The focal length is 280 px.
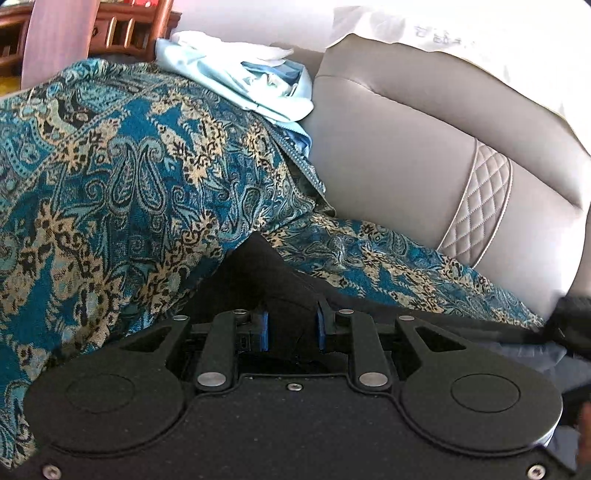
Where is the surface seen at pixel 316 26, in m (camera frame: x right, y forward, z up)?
(0.066, 0.646, 0.607)

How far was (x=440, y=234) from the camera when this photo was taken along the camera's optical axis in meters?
0.408

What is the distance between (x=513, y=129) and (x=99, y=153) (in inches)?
23.91

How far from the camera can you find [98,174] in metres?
0.167

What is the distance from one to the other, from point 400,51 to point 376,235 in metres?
0.345

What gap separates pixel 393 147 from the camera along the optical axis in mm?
419

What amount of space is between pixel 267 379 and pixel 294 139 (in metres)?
0.420

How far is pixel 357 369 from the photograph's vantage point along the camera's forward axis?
0.207 feet

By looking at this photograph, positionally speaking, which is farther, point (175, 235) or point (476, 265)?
point (476, 265)

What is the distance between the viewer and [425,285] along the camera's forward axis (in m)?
0.332

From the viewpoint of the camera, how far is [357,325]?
0.089 meters

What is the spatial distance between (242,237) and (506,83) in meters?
0.534

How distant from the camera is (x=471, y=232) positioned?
388 millimetres

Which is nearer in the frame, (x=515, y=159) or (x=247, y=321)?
(x=247, y=321)

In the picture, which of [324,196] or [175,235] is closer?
[175,235]

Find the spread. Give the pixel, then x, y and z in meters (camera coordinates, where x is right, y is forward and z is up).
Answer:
(110, 192), at (-0.138, 0.173, 0.030)

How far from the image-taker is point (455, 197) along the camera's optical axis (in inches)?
15.34

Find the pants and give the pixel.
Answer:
(258, 273)

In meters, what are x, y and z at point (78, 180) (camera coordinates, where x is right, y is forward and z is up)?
(-0.155, 0.151, 0.037)

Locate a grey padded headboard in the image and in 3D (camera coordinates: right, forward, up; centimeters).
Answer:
(424, 155), at (21.4, 40.3, 12.5)
